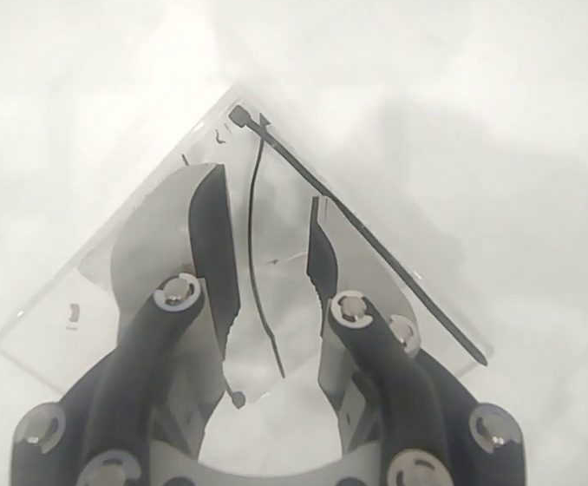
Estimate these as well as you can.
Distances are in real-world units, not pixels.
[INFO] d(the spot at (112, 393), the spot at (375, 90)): 4 in
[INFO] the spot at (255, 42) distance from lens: 5 in
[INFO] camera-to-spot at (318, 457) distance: 7 in
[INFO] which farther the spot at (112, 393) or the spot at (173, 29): the spot at (173, 29)
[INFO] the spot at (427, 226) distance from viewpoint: 6 in
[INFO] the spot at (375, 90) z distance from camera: 5 in
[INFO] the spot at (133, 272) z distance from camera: 3 in
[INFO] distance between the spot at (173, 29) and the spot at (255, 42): 1 in
